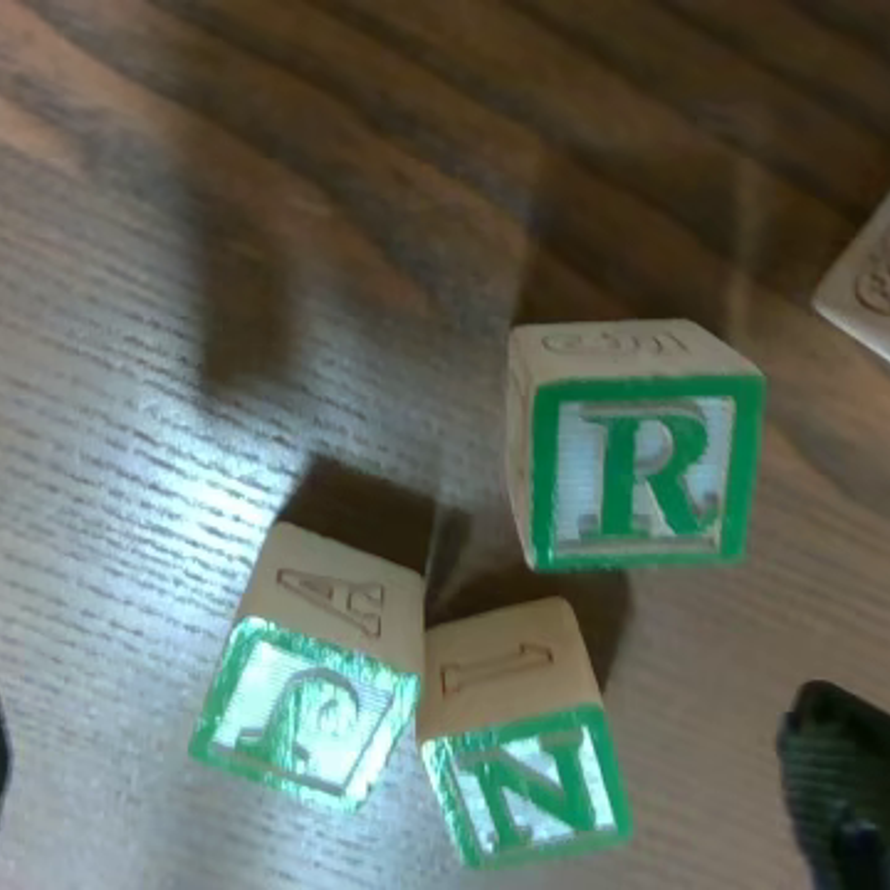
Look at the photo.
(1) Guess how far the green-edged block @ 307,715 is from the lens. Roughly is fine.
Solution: 5 in
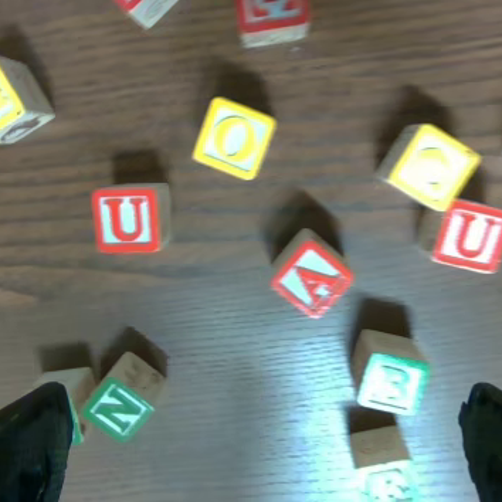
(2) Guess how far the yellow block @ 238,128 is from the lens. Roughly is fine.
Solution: 8 in
